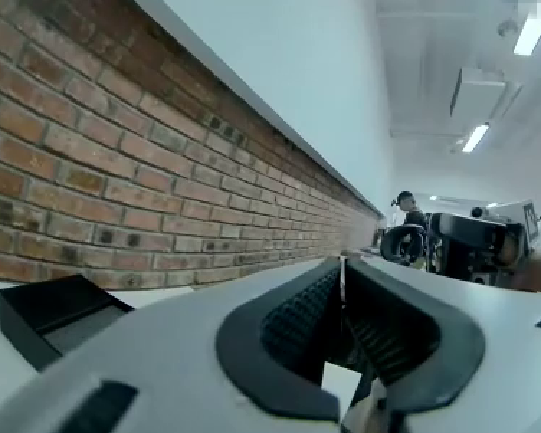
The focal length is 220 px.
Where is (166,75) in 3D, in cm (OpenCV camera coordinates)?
(-32.1, -36.6, 53.5)

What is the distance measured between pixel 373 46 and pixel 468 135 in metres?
2.752

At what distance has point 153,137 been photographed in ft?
1.912

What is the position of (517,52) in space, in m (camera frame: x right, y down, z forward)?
(2.231, -1.401, 0.749)

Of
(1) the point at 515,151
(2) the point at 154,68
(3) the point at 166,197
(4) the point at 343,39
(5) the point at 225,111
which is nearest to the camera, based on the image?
(2) the point at 154,68

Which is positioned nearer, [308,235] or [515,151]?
[308,235]

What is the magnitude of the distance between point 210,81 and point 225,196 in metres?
0.417

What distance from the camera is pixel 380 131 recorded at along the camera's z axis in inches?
95.48

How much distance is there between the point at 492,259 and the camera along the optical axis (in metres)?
0.195

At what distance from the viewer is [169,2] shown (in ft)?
1.074

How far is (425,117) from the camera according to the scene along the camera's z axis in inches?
107.98

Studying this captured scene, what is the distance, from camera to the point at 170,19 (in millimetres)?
376

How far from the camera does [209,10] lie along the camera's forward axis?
0.397m

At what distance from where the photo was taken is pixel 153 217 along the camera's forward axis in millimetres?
659

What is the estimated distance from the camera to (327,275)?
0.341 ft

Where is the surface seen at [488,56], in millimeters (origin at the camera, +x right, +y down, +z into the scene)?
(2341, -1657, 1136)

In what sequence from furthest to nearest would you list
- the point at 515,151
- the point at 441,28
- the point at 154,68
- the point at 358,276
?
the point at 515,151 → the point at 441,28 → the point at 154,68 → the point at 358,276

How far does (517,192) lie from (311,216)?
15.441ft

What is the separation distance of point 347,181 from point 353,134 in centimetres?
38.3

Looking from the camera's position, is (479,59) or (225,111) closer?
(225,111)

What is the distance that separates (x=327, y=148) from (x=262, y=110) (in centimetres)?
53.8

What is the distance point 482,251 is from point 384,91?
298.0 centimetres

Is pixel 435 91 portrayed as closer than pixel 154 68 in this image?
No
